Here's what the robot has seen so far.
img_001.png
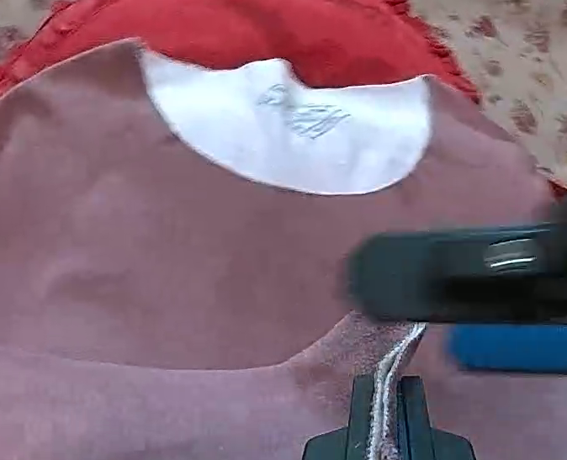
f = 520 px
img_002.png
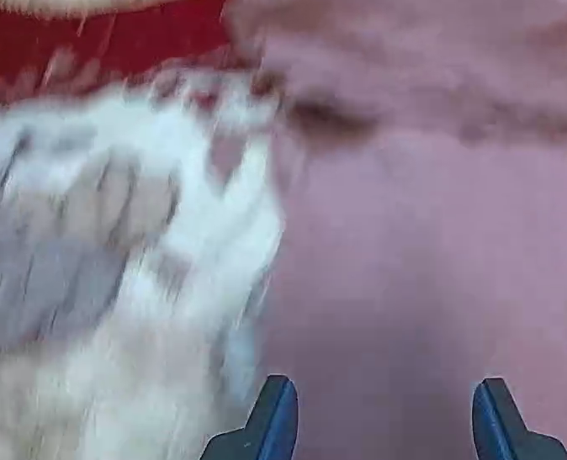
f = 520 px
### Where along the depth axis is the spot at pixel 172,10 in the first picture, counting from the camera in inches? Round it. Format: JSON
{"estimate_in": 12}

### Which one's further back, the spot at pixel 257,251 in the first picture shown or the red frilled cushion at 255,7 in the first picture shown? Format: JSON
{"estimate": "red frilled cushion at 255,7 in the first picture shown"}

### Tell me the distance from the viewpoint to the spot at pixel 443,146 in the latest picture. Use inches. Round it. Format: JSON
{"estimate_in": 10}

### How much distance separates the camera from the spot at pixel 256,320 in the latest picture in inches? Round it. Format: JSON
{"estimate_in": 8}

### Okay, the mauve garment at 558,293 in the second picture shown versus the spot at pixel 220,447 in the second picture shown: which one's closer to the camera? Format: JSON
{"estimate": "spot at pixel 220,447 in the second picture shown"}

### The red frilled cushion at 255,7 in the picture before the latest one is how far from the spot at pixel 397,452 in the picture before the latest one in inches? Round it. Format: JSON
{"estimate_in": 11}

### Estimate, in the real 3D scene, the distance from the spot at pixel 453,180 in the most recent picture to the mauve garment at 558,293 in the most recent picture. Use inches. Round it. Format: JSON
{"estimate_in": 3}

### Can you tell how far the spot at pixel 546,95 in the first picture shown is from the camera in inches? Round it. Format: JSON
{"estimate_in": 18}

